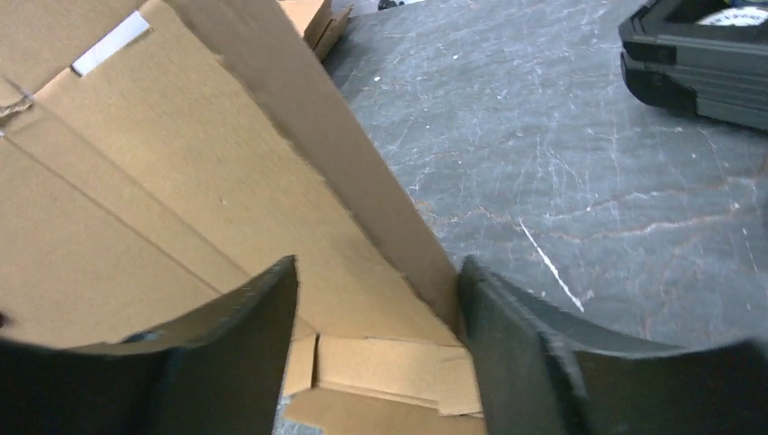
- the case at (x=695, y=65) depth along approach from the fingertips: 9.3 cm
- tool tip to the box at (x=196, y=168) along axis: 3.2 cm
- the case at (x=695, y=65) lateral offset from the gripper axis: 15.1 cm right
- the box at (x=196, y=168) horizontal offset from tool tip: 7.3 cm left
